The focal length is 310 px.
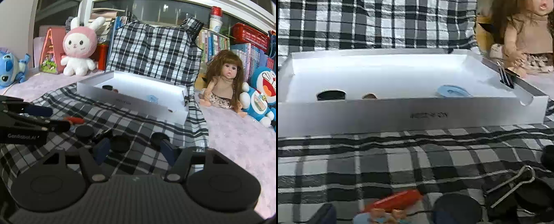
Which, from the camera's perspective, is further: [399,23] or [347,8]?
[399,23]

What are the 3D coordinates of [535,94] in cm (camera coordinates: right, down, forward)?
(15.0, -2.4, 36.5)

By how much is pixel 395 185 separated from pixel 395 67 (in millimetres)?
302

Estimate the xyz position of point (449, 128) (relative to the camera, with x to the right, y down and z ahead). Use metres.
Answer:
(0.034, 0.016, 0.314)

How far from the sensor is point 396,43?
53.0cm

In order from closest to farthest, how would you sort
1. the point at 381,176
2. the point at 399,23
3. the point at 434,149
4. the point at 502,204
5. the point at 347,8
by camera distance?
the point at 502,204 < the point at 381,176 < the point at 434,149 < the point at 347,8 < the point at 399,23

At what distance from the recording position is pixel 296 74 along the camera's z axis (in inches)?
17.62

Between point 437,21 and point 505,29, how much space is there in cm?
13.7

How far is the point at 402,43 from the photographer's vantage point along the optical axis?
1.757 ft

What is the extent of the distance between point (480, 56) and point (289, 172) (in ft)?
1.227

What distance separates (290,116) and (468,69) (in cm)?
33.1

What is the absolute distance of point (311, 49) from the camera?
0.483 meters

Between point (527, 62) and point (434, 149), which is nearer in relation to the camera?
point (434, 149)

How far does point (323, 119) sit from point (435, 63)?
0.289m

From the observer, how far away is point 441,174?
237 millimetres

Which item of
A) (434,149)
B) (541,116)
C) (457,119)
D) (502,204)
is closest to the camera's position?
(502,204)

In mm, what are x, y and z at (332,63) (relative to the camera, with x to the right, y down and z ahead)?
(-132, -79, 477)

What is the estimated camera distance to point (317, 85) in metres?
0.407

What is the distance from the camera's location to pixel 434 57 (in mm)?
521

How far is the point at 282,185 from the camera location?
0.207m

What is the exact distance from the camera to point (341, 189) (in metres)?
0.212

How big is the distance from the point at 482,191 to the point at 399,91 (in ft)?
0.700

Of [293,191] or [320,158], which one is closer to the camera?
[293,191]
